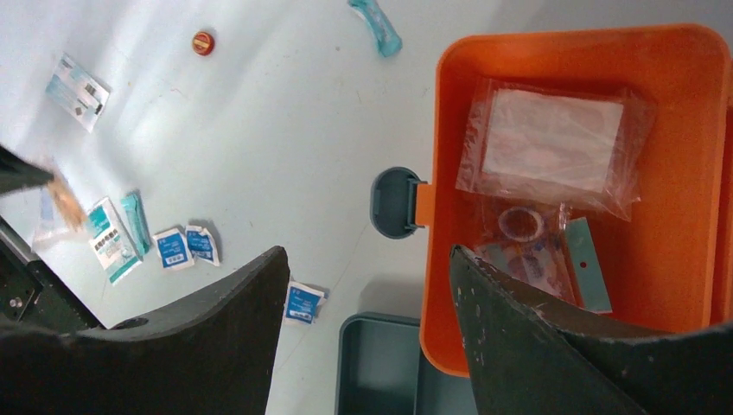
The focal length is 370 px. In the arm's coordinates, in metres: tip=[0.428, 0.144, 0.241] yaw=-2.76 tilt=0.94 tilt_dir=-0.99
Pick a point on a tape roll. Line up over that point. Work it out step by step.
Tape roll: at (518, 233)
Going straight down, the gripper lands at: (409, 239)
Error right in the image ≈ 0.079 m
Error up in the image ≈ 0.002 m
Image right, in the arm's axes = (cos(yaw), sin(yaw)) = (cos(-2.76), sin(-2.76)) = (-0.928, -0.372)
Image up, in the arm's axes = (-sin(yaw), cos(yaw)) = (0.372, -0.928)
Move = error right × image right + error up × image up = 0.079 × (-0.928, -0.372) + 0.002 × (0.372, -0.928) = (-0.073, -0.031) m
New position = tip + move = (0.428, 0.144) + (-0.073, -0.031) = (0.355, 0.113) m
Distance to move = √((-0.073)² + (-0.031)²) = 0.079 m
Lined up before moving (within 0.02 m)? 0.079 ≥ 0.02, so no
